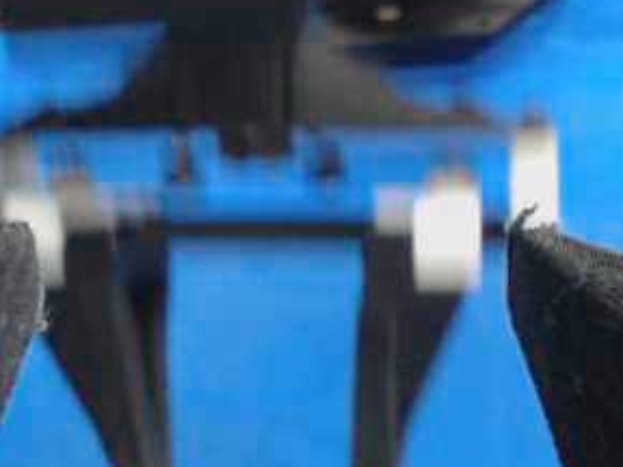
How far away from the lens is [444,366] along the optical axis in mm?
522

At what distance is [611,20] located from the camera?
0.681 metres

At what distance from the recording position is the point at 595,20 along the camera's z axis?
2.238ft

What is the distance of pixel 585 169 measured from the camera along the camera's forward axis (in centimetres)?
60.5

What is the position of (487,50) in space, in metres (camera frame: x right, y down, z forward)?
(0.086, -0.090, 0.677)

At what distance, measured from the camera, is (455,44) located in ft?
2.191

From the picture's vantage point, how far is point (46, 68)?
729 millimetres

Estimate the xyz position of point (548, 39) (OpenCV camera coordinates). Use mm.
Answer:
(116, -95, 678)

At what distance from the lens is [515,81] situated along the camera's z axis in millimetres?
660

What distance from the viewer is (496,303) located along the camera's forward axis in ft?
1.795

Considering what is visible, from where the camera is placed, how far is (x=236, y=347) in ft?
1.780

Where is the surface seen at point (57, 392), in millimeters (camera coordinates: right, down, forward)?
(-99, 62, 535)
